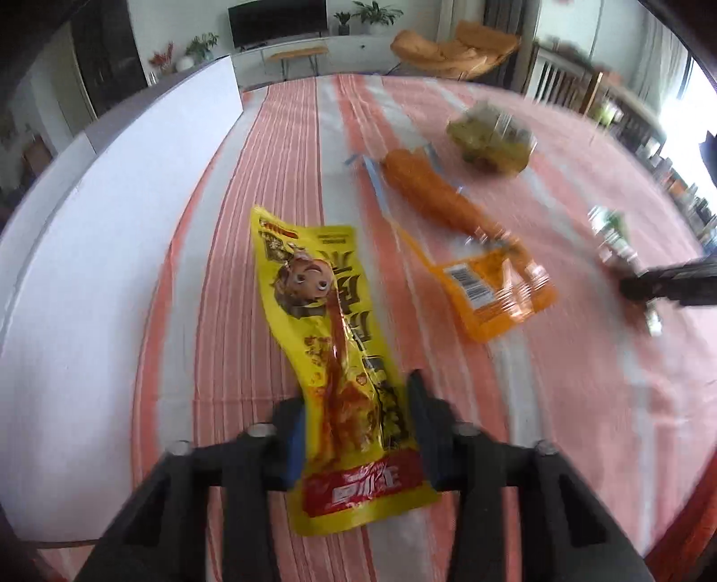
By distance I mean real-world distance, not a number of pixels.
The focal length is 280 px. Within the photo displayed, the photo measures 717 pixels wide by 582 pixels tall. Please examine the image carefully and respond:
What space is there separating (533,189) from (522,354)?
0.561 ft

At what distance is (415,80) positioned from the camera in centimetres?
34.4

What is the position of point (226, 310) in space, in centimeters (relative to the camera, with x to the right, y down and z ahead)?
(-8.1, 0.0, 15.2)

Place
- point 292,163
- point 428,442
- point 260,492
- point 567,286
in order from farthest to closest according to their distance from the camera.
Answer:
point 292,163
point 567,286
point 428,442
point 260,492

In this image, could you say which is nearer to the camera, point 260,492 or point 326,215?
point 260,492

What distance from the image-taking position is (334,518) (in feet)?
0.272

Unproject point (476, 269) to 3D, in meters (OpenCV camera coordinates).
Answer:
(0.066, -0.023, 0.150)

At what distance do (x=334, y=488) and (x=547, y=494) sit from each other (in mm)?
74

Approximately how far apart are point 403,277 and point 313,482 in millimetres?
118

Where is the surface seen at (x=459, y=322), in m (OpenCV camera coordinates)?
(0.054, 0.007, 0.147)

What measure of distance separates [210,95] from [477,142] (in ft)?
0.913

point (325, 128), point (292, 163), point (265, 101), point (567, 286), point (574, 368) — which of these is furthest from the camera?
point (265, 101)

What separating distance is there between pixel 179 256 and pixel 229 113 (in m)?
0.229

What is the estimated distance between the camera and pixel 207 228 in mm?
184

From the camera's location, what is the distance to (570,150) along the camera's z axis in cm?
26.6

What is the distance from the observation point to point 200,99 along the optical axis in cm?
18.2

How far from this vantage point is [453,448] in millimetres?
73

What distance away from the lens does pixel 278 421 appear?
8.6 centimetres

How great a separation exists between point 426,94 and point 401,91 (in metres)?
0.038

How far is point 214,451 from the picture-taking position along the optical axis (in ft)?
0.231

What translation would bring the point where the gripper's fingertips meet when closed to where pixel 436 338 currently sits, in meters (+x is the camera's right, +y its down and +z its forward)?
(0.040, -0.019, 0.012)

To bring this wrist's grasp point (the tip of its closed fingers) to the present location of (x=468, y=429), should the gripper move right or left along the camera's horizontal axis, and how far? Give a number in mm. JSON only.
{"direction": "right", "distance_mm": 35}

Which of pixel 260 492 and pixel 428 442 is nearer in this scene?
pixel 260 492

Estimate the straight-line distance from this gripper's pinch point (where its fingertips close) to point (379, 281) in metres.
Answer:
0.060

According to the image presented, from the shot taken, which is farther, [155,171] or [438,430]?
[155,171]

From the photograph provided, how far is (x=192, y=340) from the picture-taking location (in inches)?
5.62

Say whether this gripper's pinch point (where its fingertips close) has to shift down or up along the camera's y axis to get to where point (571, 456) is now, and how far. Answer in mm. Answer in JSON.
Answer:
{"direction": "down", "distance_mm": 48}
